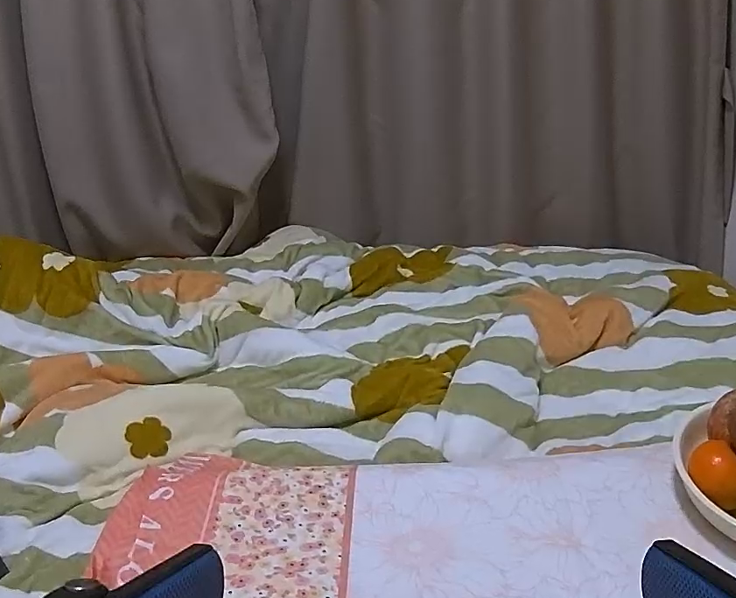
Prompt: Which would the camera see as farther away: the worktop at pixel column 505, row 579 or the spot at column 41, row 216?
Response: spot at column 41, row 216

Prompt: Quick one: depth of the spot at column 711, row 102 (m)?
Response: 1.37

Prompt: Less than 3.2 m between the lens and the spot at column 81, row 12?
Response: yes

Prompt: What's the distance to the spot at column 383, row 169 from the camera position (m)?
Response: 1.61

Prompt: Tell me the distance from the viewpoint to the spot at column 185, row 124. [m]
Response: 1.40

